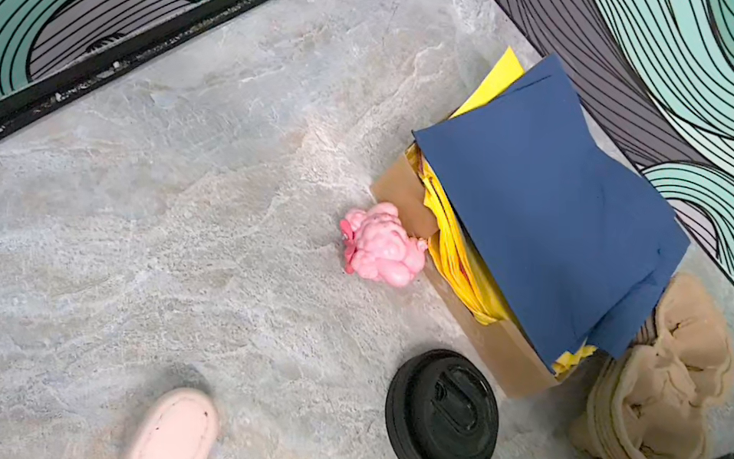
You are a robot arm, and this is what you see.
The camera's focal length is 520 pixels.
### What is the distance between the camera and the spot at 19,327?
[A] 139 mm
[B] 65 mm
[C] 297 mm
C

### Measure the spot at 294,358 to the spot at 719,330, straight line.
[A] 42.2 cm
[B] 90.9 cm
A

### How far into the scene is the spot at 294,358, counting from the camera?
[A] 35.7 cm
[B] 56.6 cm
A

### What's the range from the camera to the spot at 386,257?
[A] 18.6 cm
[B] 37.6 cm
B

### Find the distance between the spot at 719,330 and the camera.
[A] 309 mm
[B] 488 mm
B

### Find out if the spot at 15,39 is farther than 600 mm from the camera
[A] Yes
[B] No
B

